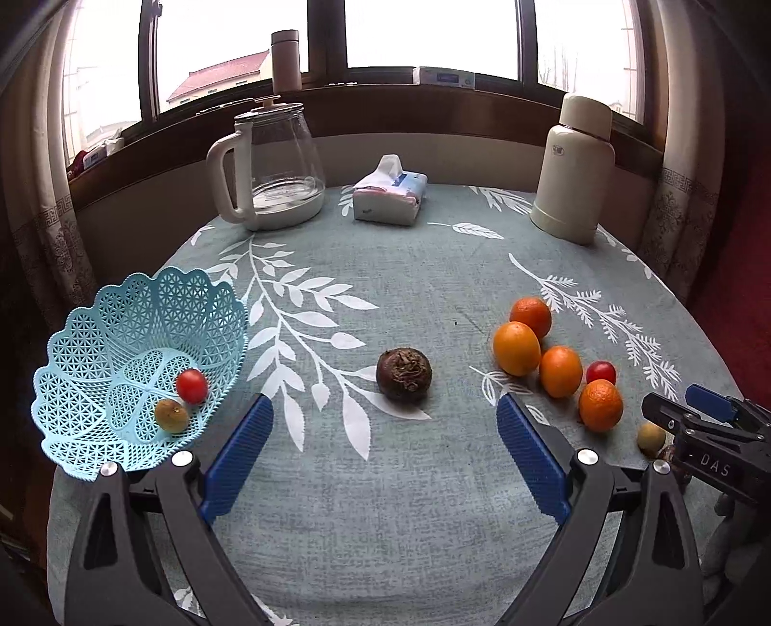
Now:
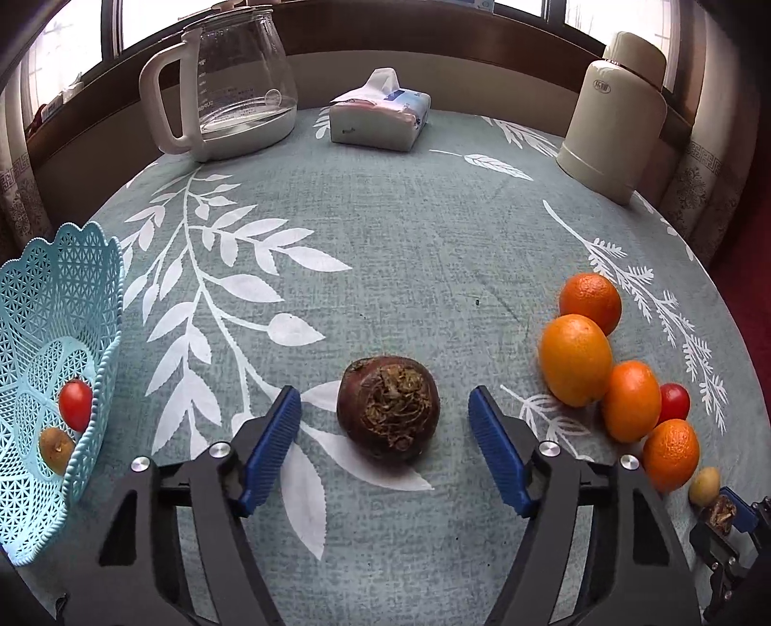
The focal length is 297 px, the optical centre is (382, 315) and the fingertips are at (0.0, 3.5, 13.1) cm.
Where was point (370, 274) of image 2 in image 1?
[390, 310]
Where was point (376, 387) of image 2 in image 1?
[397, 359]
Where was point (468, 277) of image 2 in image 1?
[450, 309]
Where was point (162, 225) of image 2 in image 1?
[238, 278]
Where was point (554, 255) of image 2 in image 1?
[513, 291]
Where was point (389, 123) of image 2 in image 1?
[396, 205]
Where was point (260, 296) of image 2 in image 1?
[324, 324]
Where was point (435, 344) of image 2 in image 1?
[430, 346]
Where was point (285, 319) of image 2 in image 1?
[341, 335]
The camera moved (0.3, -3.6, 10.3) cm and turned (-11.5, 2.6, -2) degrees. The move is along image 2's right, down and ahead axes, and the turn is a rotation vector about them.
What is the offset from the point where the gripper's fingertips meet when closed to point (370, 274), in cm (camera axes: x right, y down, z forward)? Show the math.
Match in image 1: (390, 310)
Lens distortion: small
With the camera's turn undone = (390, 310) rotated by (11.5, -2.6, 2) degrees = (378, 249)
Shift in y = 249 - 274 = -25 px
Pixels from centre = 249 - 315 = -66 px
Depth = (focal length × move down - pixels from centre × move ahead) / shift = (297 × (-3.6) - (-66) × 10.3) / (-25) = (-1069.2 - (-679.8)) / (-25) = -389.4 / (-25) = 15.6 cm
Right of the camera = (x - centre x) × depth / focal length = (370 - 382) × 15.6 / 297 = -0.6 cm
Down from the camera = (y - centre y) × depth / focal length = (274 - 315) × 15.6 / 297 = -2.2 cm
From the fingertips = (right, down, depth) - fingertips = (-0.6, -2.2, 15.6) - (0.0, 3.5, 13.1) = (-0.6, -5.7, 2.5) cm
Would closing now pinch that exact spot? no
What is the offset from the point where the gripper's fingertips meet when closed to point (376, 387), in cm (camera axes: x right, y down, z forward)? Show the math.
Match in image 1: (397, 359)
Lens distortion: small
With the camera's turn undone = (397, 359) rotated by (11.5, -2.6, 2) degrees = (383, 299)
Shift in y = 299 - 387 = -88 px
Pixels from centre = 299 - 315 = -16 px
Depth = (focal length × move down - pixels from centre × move ahead) / shift = (297 × (-3.6) - (-16) × 10.3) / (-88) = (-1069.2 - (-164.8)) / (-88) = -904.4 / (-88) = 10.3 cm
Right of the camera = (x - centre x) × depth / focal length = (376 - 382) × 10.3 / 297 = -0.2 cm
Down from the camera = (y - centre y) × depth / focal length = (387 - 315) × 10.3 / 297 = 2.5 cm
From the fingertips = (right, down, depth) - fingertips = (-0.2, 2.5, 10.3) - (0.0, 3.5, 13.1) = (-0.2, -1.0, -2.8) cm
Would closing now pinch that exact spot? maybe
